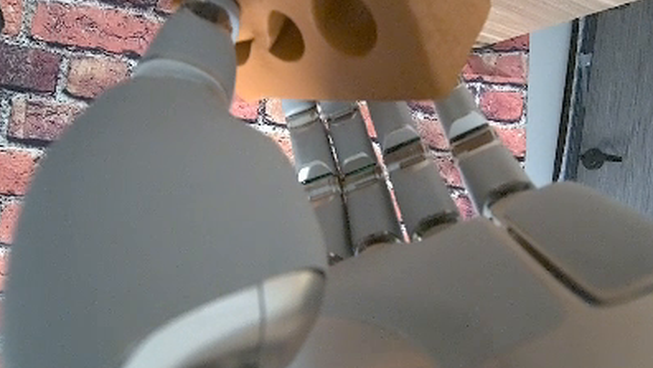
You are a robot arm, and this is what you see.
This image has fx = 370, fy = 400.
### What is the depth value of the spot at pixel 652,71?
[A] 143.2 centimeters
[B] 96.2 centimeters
A

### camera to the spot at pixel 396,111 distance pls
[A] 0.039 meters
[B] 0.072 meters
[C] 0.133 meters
C

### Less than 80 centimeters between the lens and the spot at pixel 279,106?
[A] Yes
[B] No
A

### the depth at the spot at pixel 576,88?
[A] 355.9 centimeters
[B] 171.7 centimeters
B

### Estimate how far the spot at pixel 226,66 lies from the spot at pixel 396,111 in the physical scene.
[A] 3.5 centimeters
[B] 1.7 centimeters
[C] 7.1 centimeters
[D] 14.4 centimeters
C

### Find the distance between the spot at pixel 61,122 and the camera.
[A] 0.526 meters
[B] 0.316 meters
A

